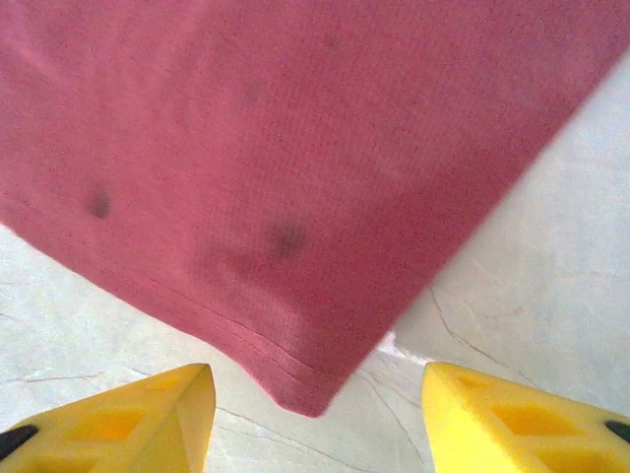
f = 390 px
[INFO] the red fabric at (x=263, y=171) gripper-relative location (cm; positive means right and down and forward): (-1.6, -3.8, 4.9)
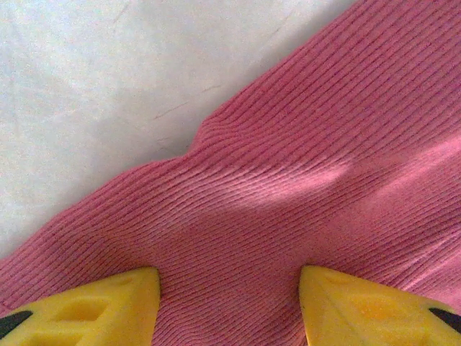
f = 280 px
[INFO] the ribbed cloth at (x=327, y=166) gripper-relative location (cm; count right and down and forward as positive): (2.4, -4.3, -0.4)
